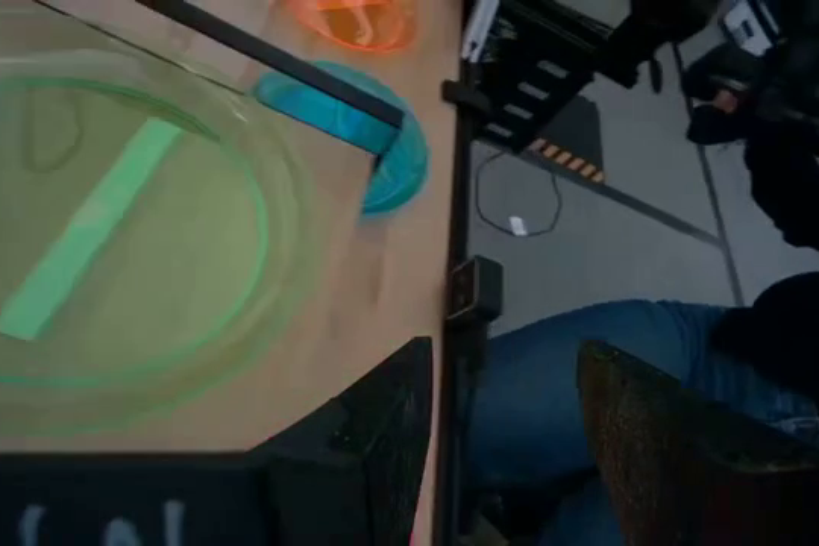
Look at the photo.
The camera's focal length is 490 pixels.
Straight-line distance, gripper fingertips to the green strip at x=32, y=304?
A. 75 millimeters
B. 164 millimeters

B

